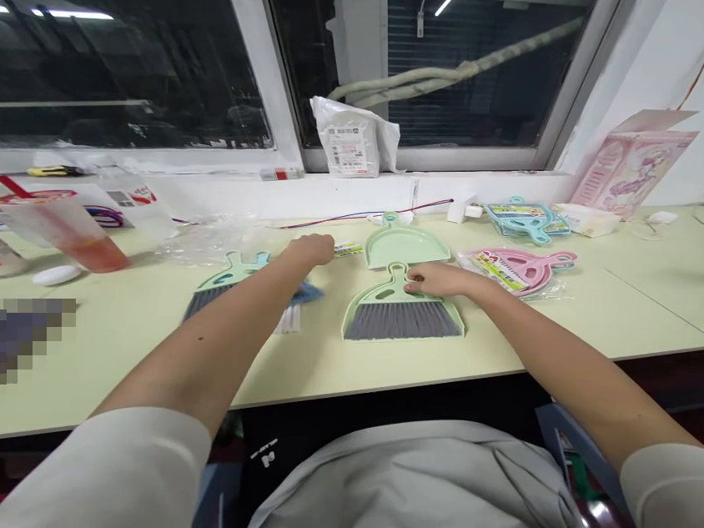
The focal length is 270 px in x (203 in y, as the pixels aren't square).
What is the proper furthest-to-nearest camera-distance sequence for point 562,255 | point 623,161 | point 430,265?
point 623,161 > point 562,255 > point 430,265

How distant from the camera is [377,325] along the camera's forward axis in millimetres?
390

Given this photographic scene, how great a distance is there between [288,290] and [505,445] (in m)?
0.407

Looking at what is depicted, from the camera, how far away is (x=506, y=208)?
2.091 ft

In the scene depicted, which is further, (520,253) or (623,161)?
(623,161)

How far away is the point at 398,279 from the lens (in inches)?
18.14

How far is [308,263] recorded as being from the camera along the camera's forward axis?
42.2 centimetres

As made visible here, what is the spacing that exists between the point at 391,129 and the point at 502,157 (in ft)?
1.392

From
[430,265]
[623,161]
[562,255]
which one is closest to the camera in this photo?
[430,265]

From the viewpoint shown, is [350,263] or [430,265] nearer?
[430,265]

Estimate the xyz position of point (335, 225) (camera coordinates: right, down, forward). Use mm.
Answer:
(-39, -140, 752)

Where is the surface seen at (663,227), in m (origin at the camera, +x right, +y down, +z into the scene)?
(0.905, -0.143, 0.618)

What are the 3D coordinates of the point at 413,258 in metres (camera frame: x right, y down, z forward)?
(0.124, -0.015, 0.517)

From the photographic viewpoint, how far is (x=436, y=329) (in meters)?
0.365

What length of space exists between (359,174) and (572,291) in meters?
0.602

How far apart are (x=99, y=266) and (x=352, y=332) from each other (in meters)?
0.531

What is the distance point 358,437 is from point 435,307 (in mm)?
253

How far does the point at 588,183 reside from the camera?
0.640 metres

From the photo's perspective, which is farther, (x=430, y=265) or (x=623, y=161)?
(x=623, y=161)

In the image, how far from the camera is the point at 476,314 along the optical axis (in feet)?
1.270

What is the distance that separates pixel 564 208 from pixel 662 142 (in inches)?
10.20

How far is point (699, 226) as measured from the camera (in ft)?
2.038

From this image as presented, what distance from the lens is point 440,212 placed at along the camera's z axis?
0.766 metres
